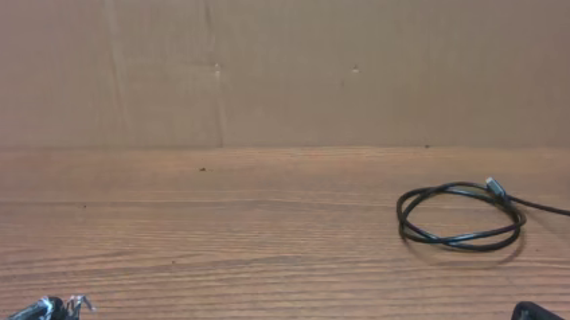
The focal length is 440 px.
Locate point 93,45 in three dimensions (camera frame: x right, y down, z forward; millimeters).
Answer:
(-270, -162, 622)

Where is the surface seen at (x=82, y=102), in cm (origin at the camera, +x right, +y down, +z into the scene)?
(-30.3, -8.5, 66.1)

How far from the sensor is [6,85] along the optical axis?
664 millimetres

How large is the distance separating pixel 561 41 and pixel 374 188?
307 mm

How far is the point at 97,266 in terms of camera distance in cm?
41.6

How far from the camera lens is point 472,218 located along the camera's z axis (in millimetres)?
449

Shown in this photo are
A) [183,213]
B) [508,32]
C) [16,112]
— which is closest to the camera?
[183,213]

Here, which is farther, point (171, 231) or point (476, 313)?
point (171, 231)

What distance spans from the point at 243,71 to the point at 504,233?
0.385 meters

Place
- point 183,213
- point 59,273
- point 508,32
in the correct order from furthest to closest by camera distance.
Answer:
1. point 508,32
2. point 183,213
3. point 59,273

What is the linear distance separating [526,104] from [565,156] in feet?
0.281

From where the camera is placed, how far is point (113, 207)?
515mm

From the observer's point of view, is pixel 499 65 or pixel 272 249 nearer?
pixel 272 249

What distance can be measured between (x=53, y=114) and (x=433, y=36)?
566 millimetres

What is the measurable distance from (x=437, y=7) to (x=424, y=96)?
0.116 meters

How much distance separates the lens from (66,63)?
638 millimetres

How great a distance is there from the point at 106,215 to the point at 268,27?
311mm

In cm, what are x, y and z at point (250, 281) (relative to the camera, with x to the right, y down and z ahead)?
(-3.0, 10.7, 38.4)

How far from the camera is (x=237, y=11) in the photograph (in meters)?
0.578

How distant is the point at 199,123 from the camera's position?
651 mm

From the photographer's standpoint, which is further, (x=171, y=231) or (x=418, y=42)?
(x=418, y=42)

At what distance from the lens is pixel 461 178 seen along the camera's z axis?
1.735ft

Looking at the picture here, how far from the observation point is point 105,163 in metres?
0.629
